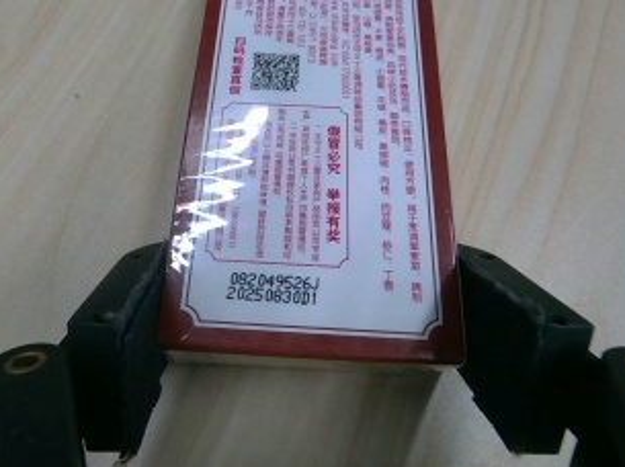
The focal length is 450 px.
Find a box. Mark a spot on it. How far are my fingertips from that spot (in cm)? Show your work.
Where the fingertips would meet: at (304, 275), depth ≈ 11.4 cm
Box: at (312, 255), depth ≈ 9.0 cm
Ahead = object depth − fingertip depth = 9.0 − 11.4 = -2.4 cm
Right of the fingertips ≈ 0.0 cm
Down from the fingertips ≈ -0.6 cm
Straight-line distance = √(ahead² + right² + down²) = √((-2.4)² + 0.0² + (-0.6)²) = 2.5 cm
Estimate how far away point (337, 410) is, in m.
0.101
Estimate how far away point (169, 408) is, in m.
0.101
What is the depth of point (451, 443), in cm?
9.8
